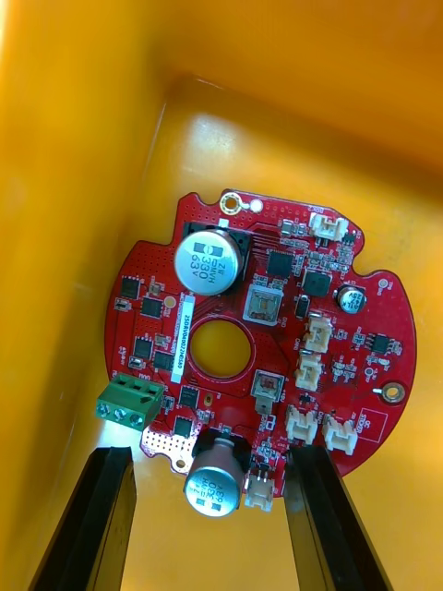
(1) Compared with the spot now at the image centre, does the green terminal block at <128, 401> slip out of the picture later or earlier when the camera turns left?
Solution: Later.
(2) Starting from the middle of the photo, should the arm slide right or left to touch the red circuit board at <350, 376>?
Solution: Right.
